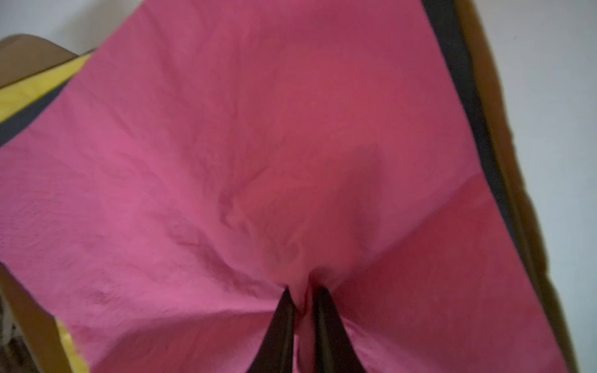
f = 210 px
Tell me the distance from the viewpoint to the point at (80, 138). It's roughly 8.5 cm from the lens.
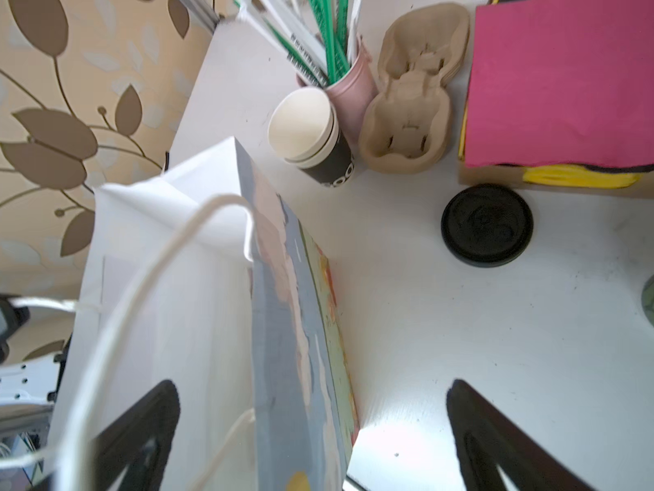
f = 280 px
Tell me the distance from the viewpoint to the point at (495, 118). It's roughly 30.2 cm from the lens.
